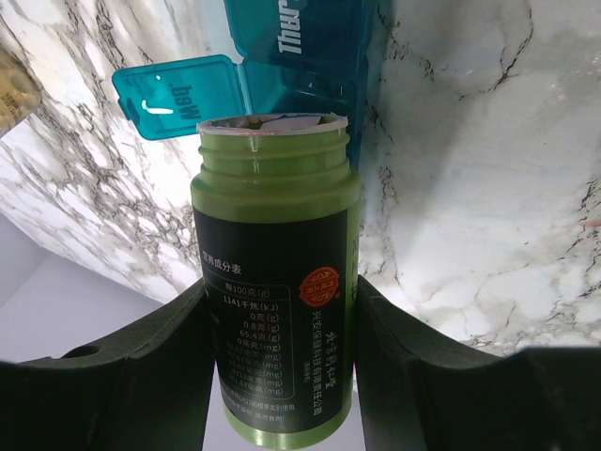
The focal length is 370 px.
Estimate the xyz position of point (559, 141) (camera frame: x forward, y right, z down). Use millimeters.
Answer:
(116, 82, -28)

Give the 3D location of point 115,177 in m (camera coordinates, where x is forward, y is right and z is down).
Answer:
(0.278, -0.142, -0.040)

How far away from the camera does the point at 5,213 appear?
54.6 centimetres

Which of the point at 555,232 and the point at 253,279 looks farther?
the point at 555,232

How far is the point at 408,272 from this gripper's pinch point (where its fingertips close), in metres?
0.096

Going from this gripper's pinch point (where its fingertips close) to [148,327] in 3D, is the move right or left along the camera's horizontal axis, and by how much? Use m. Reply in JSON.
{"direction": "left", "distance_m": 0.030}

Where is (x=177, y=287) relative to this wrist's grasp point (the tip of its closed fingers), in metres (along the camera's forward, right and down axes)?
(0.328, -0.157, 0.056)

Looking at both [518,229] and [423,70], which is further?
[518,229]

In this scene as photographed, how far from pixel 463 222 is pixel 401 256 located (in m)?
0.048

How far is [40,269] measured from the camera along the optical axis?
2.178 feet

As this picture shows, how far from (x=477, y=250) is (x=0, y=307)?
763 millimetres

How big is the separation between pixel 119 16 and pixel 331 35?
0.106 meters

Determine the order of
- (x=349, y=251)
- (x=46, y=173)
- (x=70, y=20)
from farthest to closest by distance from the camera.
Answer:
(x=46, y=173)
(x=70, y=20)
(x=349, y=251)

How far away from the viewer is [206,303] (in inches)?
4.39

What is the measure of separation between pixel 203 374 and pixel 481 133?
11.7cm

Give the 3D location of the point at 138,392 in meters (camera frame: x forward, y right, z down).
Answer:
(0.062, -0.028, 0.028)

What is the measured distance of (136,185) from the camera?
27.5cm

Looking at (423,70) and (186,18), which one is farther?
(186,18)

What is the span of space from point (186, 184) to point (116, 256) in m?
0.288

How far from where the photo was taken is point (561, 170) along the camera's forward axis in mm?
124

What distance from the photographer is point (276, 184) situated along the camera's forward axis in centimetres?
9.1

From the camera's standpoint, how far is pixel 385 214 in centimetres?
18.2

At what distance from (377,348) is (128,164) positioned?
0.770 feet

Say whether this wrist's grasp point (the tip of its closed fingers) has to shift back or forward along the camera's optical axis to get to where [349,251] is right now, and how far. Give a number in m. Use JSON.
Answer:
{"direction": "back", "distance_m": 0.042}

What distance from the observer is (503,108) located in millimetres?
115

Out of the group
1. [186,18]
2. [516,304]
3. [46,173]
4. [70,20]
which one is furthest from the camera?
[46,173]

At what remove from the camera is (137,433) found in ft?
0.218
